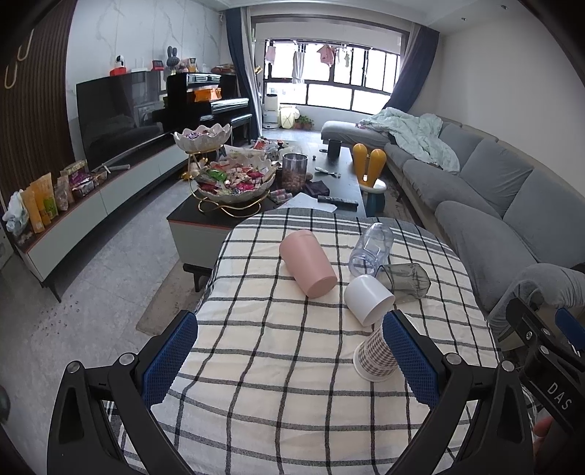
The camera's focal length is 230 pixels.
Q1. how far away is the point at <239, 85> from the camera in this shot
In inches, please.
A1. Roughly 107.1 inches from the viewpoint.

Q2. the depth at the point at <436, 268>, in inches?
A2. That's 17.8 inches.

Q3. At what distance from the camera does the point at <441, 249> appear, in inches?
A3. Close to 20.0 inches.

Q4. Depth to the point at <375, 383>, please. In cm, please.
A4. Approximately 26.3 centimetres.

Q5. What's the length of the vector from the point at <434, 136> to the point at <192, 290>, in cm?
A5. Around 263.2 centimetres, point to point.

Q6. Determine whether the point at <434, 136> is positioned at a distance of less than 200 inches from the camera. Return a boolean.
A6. true

